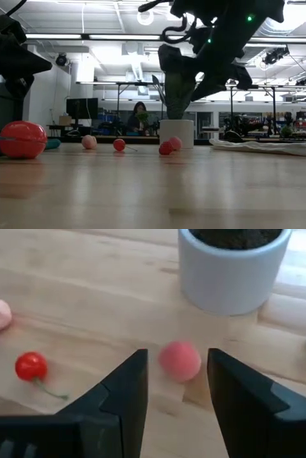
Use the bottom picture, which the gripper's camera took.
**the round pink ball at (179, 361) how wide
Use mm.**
Approximately 30 mm.

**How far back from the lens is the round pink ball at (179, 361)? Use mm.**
I'd say 203 mm.

